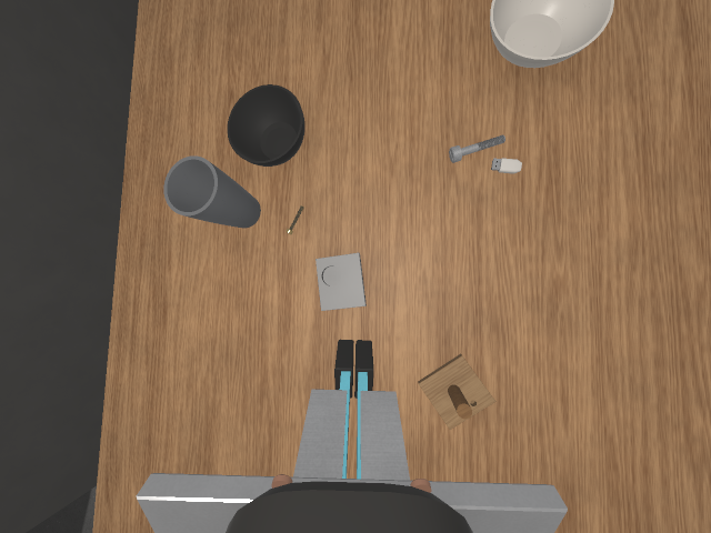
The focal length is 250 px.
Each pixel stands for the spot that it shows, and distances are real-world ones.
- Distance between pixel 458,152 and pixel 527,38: 0.176 m
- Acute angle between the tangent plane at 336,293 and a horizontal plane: 0°
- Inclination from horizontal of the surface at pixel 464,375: 0°
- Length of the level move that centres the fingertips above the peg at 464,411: 0.126 m
